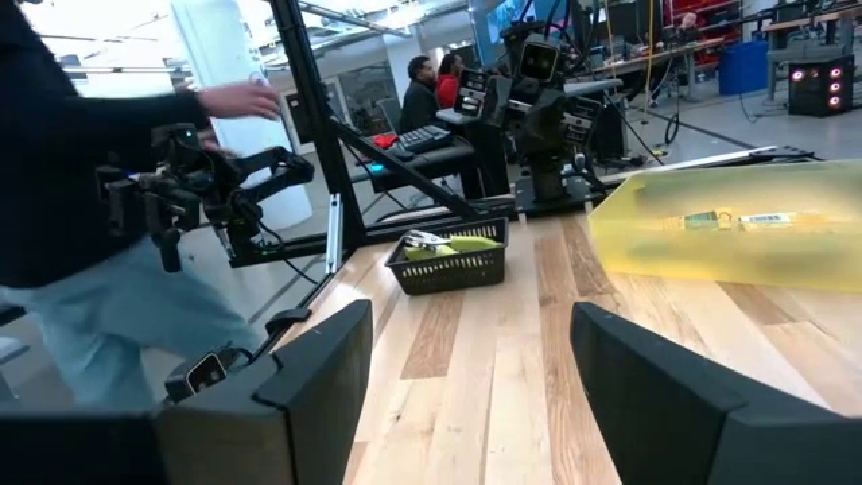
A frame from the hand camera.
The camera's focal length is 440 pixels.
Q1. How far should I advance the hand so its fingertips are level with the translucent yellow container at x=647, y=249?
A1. 34.4 centimetres

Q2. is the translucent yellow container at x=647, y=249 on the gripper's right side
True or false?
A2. true

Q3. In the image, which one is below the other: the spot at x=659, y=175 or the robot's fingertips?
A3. the robot's fingertips

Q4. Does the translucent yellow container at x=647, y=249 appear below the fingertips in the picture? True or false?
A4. false

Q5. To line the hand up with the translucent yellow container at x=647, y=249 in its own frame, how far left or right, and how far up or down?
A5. right by 22.2 centimetres, down by 11.6 centimetres

